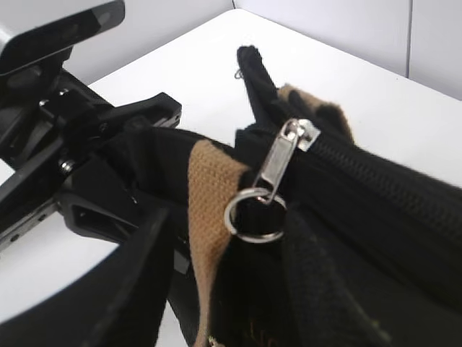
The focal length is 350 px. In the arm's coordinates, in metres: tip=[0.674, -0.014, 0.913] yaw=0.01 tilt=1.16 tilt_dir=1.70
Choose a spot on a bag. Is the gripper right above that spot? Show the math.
Bag: pixel (323, 243)
Where the gripper would land: below the image
Gap right in the image ≈ 0.030 m
Gap up in the image ≈ -0.017 m (measured in the arm's xy plane; from this camera angle, the point appears above the landing spot)
Image right, in the arm's axes = (cos(yaw), sin(yaw)) = (cos(0.01), sin(0.01)) = (1.000, 0.010)
Image up, in the arm's axes = (-sin(yaw), cos(yaw)) = (-0.010, 1.000)
Move = gap right × image right + gap up × image up = 0.030 × (1.000, 0.010) + (-0.017) × (-0.010, 1.000) = (0.030, -0.017) m
Target = tip + move = (0.674, -0.014) + (0.030, -0.017) = (0.704, -0.031) m
Length of the move = √(0.030² + (-0.017)²) = 0.034 m
Lined up (within 0.02 m)? 0.034 ≥ 0.02, so no
